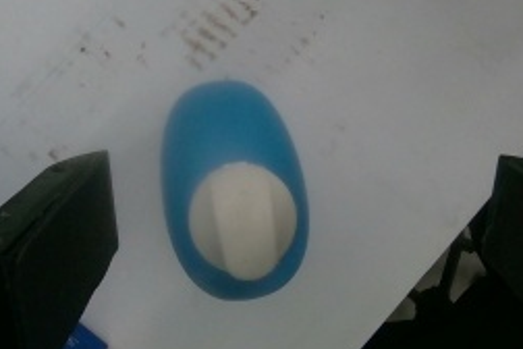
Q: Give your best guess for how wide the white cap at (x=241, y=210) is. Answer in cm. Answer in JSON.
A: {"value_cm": 3.3}
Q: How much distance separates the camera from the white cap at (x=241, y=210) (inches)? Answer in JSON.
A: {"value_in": 5.0}
